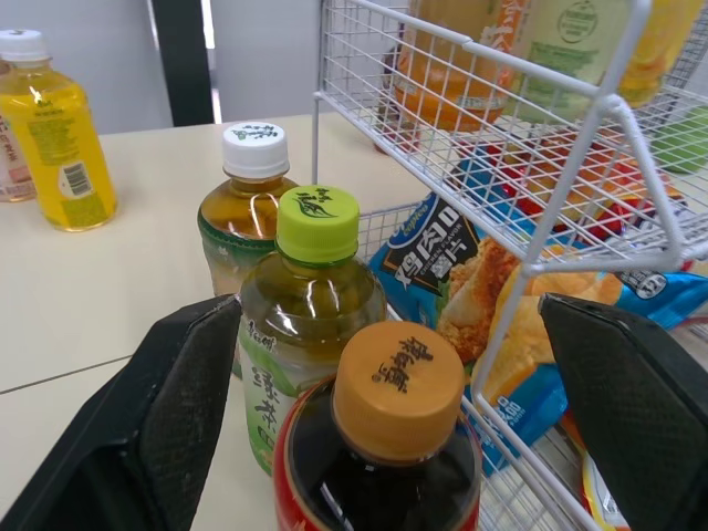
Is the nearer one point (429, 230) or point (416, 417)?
point (416, 417)

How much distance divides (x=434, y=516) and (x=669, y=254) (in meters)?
0.08

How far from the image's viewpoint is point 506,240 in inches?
6.21

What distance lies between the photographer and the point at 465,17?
0.635 ft

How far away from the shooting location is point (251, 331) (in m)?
0.17

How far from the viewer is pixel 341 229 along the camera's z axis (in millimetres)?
152

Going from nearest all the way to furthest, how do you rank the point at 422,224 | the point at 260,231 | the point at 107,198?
the point at 260,231
the point at 422,224
the point at 107,198

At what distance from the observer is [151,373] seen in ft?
0.21

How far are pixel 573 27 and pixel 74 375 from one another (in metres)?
0.35

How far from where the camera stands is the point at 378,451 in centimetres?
9.3

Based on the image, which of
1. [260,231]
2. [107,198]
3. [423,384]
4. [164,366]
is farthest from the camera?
[107,198]

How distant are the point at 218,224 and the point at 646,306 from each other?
20.9cm

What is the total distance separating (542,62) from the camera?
23.0cm

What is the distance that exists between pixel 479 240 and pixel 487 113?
0.230 feet

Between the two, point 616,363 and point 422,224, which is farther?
point 422,224

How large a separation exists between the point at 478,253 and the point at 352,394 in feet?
0.56

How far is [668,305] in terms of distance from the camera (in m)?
0.20

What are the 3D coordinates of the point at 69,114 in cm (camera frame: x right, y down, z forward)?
(-22.7, -12.2, 34.0)

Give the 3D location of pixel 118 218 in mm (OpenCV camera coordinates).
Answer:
(-226, -47, 413)

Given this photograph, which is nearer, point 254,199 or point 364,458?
point 364,458

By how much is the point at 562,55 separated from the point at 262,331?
20.6cm

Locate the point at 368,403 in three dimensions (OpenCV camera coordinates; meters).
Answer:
(0.003, 0.027, 0.088)

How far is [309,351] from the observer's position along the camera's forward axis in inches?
6.36
